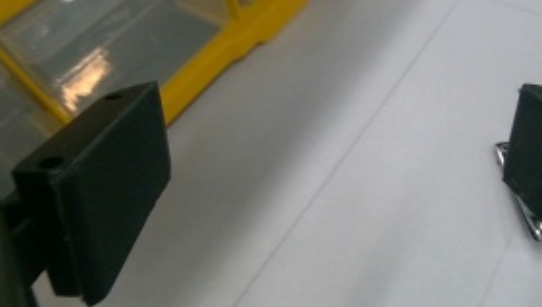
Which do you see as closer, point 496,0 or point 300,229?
point 300,229

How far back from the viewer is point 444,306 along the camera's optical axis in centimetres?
17.8

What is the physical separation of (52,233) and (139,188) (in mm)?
20

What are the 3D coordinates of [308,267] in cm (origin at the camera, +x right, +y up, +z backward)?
(1.8, -5.5, -20.1)

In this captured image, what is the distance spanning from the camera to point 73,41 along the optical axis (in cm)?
19.5

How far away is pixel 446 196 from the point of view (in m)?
0.206

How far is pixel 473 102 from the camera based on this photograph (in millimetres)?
234

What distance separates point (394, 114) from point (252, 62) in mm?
104

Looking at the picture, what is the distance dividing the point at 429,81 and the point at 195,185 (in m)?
0.153

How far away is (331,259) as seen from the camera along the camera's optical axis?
20.1 centimetres

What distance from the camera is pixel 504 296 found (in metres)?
0.175

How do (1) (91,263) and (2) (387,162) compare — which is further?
(2) (387,162)

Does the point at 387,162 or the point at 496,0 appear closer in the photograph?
the point at 387,162

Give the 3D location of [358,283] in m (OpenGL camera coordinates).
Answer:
(0.041, -0.060, -0.192)

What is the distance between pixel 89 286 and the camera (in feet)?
0.250

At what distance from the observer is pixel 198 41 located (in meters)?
0.259

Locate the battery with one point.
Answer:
(521, 213)

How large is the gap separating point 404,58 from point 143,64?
0.159 metres
